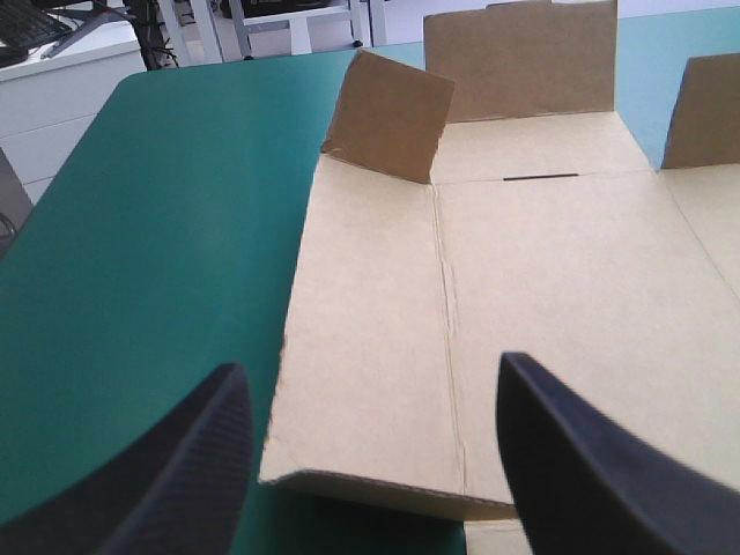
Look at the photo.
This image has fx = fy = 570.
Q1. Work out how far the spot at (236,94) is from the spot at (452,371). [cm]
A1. 46.0

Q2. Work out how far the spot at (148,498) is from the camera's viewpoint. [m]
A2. 0.071

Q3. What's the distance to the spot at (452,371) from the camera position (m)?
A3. 0.339

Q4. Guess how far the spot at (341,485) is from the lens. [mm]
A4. 257

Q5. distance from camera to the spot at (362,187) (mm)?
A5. 446

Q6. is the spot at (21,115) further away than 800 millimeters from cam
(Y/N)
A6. Y

